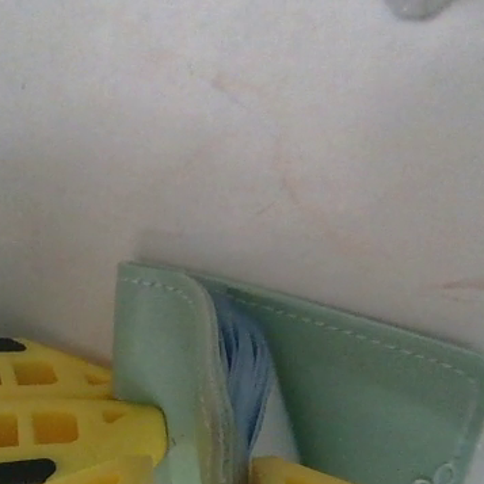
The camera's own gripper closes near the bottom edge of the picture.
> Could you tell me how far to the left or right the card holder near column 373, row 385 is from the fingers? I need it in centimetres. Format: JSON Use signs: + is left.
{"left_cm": -3.7}
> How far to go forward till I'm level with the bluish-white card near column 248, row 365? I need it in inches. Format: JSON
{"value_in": 1.1}
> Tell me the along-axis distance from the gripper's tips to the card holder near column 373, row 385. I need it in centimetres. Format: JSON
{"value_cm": 2.6}
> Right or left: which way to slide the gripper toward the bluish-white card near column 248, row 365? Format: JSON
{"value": "right"}
